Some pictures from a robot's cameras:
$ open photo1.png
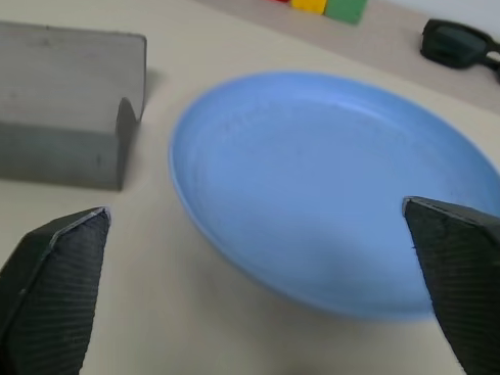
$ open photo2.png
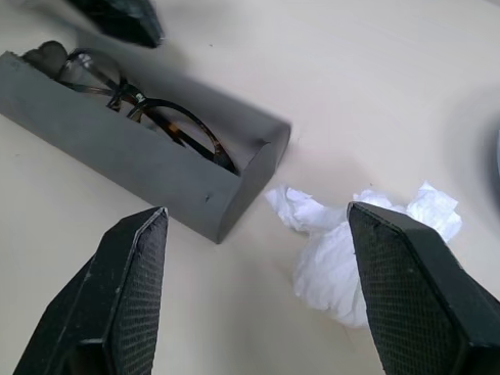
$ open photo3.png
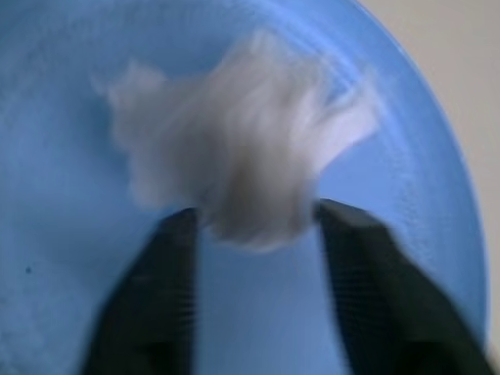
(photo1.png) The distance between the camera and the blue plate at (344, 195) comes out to 253 millimeters.
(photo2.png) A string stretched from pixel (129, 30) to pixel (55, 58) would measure 50 millimeters.
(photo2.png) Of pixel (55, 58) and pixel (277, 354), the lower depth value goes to pixel (277, 354).
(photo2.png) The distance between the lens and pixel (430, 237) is 77 millimeters.
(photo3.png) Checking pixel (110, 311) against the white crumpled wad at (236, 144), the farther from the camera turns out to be the white crumpled wad at (236, 144).
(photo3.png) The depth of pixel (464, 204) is 197 millimeters.
